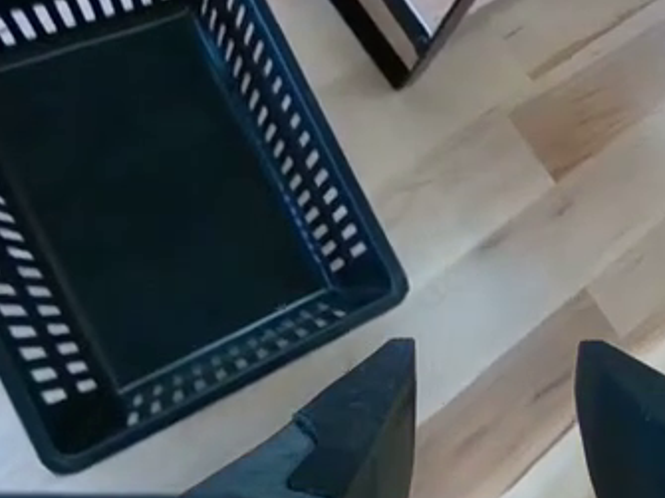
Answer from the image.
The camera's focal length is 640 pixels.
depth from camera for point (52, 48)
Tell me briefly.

It's about 25.6cm away.

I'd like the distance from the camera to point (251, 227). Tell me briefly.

Point (251, 227) sits about 25.5cm away.

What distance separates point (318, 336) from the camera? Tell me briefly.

Depth: 20.0cm.

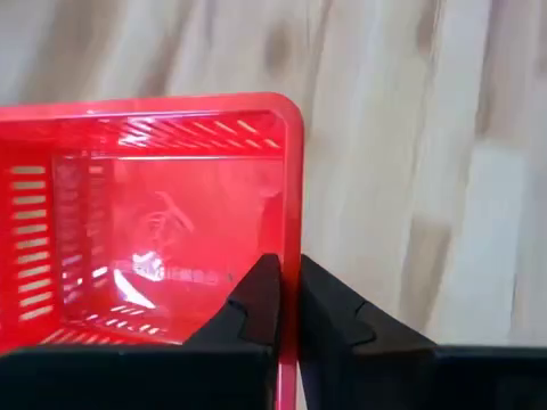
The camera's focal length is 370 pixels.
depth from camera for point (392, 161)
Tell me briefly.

It's about 26.1cm away.

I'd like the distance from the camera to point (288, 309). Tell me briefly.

Point (288, 309) sits about 9.2cm away.

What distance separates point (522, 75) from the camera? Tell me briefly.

Depth: 29.5cm.

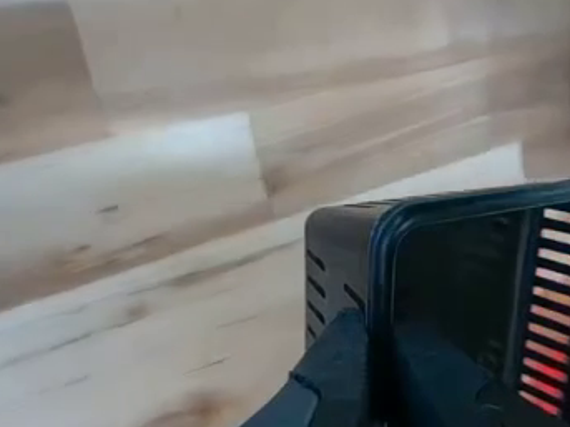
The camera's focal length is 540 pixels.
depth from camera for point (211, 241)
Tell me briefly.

It's about 20.4cm away.

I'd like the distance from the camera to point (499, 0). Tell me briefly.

Point (499, 0) sits about 25.4cm away.

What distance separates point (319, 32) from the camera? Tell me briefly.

Depth: 21.5cm.

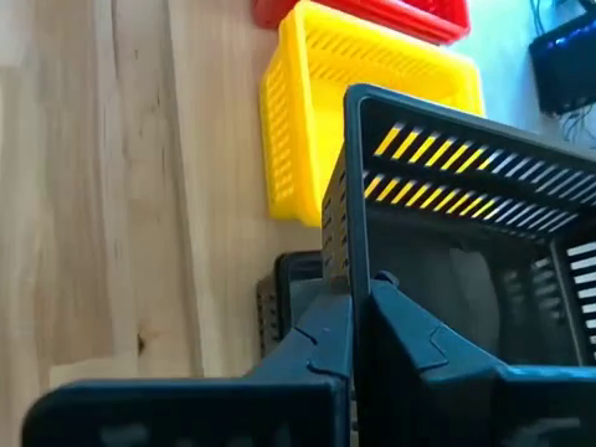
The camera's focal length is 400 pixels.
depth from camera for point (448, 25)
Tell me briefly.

It's about 29.0cm away.

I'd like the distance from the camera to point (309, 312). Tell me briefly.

Point (309, 312) sits about 8.2cm away.

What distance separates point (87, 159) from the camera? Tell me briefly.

Depth: 25.6cm.

